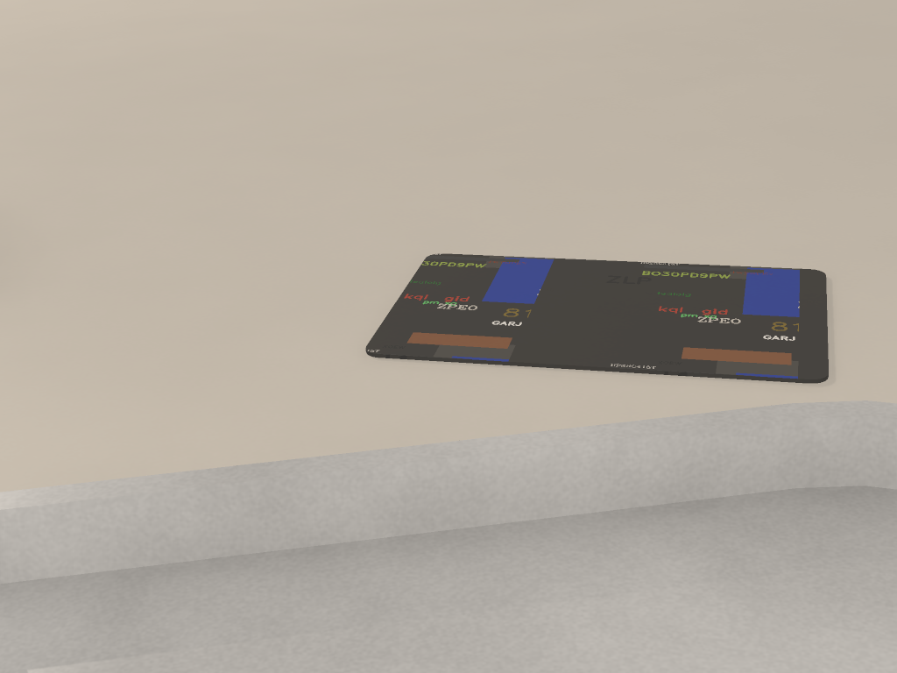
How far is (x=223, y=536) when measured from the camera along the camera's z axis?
0.202m

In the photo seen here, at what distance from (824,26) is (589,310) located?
0.912ft

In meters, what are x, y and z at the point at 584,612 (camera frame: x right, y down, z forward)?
(0.018, 0.036, 0.188)

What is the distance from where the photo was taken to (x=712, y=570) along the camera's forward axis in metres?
0.195

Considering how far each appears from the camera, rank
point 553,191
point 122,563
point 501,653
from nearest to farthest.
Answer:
point 501,653
point 122,563
point 553,191

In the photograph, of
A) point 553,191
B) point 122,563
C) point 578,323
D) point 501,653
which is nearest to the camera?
point 501,653

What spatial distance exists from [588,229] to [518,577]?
14.9 cm

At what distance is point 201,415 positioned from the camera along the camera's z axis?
252 millimetres

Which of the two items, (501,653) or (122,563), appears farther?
(122,563)

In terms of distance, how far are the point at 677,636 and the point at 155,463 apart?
96mm

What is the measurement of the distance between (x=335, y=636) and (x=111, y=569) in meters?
0.037

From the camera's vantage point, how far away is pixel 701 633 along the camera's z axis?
0.599 feet

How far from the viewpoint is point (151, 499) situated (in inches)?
7.80

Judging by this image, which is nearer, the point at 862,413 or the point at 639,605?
the point at 639,605

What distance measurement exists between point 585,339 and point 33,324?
113mm

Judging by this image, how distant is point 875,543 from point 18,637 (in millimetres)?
117

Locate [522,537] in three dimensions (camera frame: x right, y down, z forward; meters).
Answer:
(0.011, 0.029, 0.205)

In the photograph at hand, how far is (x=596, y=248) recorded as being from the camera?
12.59 inches

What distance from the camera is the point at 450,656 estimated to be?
18.0 cm

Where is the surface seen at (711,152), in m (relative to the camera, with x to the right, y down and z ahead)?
(0.071, -0.049, 0.383)

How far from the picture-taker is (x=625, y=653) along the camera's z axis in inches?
7.06

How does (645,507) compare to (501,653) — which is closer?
(501,653)

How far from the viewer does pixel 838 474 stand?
21.4 centimetres
